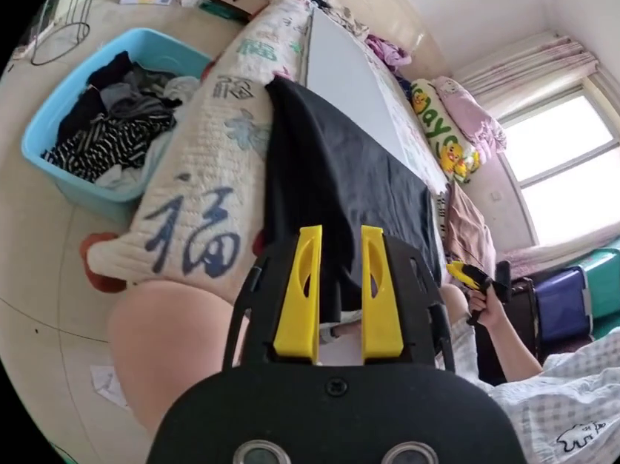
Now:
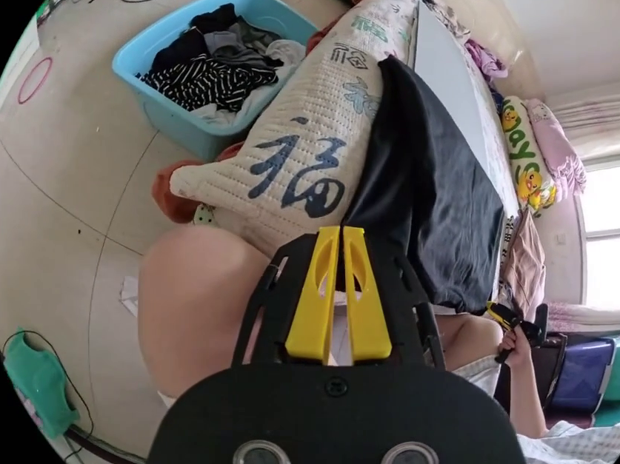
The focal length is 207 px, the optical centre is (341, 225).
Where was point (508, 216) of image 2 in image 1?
[437, 193]
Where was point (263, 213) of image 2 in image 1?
[170, 287]
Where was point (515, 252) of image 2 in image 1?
[453, 224]
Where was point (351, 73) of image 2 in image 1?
[234, 107]
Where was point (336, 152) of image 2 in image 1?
[224, 203]
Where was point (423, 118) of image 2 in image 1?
[315, 136]
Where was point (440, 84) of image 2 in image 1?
[338, 88]
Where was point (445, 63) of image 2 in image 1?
[343, 64]
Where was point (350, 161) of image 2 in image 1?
[242, 207]
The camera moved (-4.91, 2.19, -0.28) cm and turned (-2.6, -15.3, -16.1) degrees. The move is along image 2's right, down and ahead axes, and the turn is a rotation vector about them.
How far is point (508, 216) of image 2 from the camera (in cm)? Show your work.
Match in image 1: (437, 193)
Lens distortion: too large to triangulate
Depth ≈ 84.2 cm
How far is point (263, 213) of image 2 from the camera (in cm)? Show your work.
Match in image 1: (170, 287)
Lens distortion: too large to triangulate
Depth ≈ 19.7 cm
